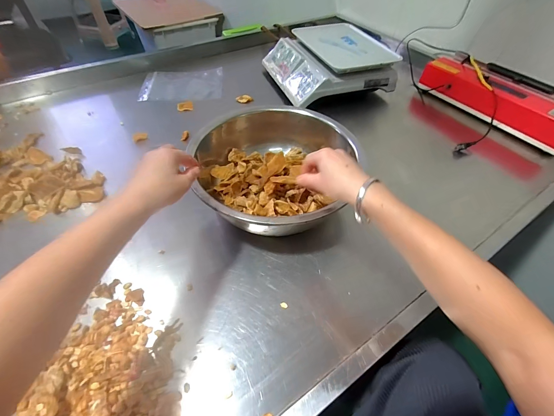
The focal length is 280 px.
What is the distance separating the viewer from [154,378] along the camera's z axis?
387mm

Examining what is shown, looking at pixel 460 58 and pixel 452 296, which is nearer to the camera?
pixel 452 296

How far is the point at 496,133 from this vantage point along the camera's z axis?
794mm

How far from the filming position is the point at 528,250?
1107 millimetres

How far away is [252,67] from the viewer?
1041 millimetres

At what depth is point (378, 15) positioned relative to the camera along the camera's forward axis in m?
1.17

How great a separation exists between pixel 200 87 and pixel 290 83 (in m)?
0.30

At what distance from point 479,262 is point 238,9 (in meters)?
2.24

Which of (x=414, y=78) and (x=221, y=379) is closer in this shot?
(x=221, y=379)

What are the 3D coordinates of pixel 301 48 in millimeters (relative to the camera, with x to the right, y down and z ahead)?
(78, -510, 881)

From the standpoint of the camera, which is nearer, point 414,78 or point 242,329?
point 242,329

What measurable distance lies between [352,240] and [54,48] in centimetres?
244.5

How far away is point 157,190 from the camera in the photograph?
321 millimetres

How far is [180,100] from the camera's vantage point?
881mm

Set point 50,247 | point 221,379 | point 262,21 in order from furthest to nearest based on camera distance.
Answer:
point 262,21 → point 221,379 → point 50,247

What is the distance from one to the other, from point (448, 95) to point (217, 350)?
95.8 centimetres

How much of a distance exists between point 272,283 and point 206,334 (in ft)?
0.44

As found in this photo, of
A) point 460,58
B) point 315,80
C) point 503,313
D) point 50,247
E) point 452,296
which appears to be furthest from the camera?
point 460,58

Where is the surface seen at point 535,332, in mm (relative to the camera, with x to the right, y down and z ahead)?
(232, 112, 247)

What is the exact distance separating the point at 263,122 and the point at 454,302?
21.04 inches

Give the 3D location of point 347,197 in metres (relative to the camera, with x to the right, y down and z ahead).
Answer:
(0.091, -0.013, 0.355)

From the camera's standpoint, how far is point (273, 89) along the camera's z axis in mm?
943

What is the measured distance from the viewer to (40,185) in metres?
0.58
